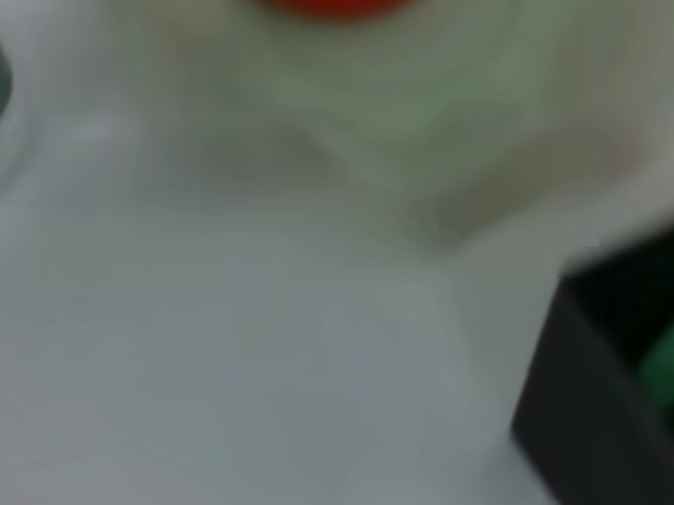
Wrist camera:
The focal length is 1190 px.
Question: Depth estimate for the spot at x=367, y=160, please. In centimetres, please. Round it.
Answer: Estimated at 38 centimetres.

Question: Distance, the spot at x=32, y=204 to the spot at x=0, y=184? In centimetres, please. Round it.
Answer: approx 1 centimetre

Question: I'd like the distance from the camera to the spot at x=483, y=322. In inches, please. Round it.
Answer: Depth: 14 inches.

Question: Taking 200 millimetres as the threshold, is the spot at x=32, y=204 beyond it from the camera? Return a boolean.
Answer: true

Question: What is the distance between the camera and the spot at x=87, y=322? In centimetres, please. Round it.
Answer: Looks like 36 centimetres.

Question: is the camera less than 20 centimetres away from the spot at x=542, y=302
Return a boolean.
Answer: false

